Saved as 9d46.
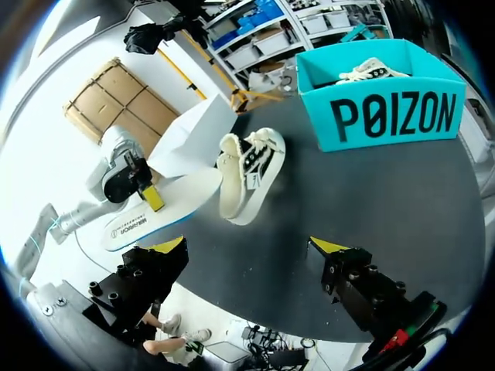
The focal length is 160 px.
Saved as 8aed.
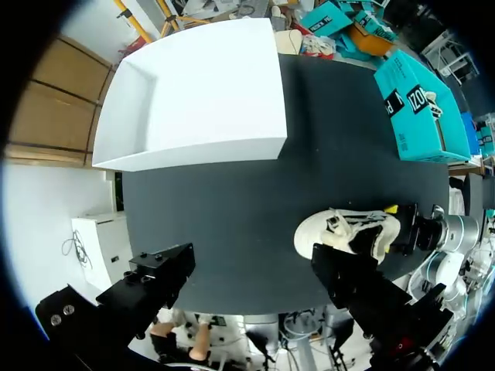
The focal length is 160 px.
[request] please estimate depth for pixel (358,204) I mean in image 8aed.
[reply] 32.2 centimeters
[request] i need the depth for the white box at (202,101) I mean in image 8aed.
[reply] 33.3 centimeters
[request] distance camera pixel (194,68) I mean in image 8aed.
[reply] 33.3 centimeters
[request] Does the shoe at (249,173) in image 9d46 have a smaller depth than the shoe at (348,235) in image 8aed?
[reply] no
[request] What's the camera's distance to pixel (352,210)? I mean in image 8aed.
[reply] 32.3 centimeters
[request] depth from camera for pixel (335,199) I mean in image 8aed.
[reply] 32.5 centimeters
